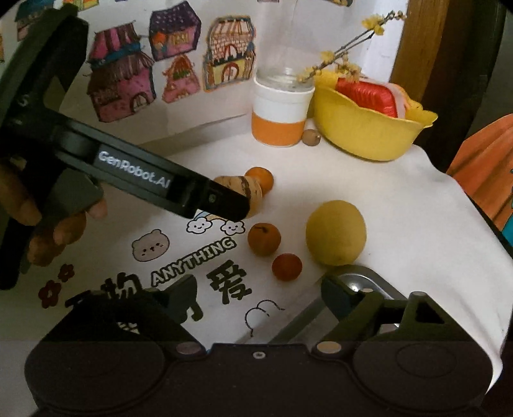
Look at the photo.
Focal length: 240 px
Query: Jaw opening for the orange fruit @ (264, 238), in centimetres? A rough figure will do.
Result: 3 centimetres
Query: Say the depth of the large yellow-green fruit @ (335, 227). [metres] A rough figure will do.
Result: 0.19 metres
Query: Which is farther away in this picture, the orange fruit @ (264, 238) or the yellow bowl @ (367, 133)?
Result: the yellow bowl
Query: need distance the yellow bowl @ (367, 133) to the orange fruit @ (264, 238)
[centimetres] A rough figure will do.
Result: 20 centimetres
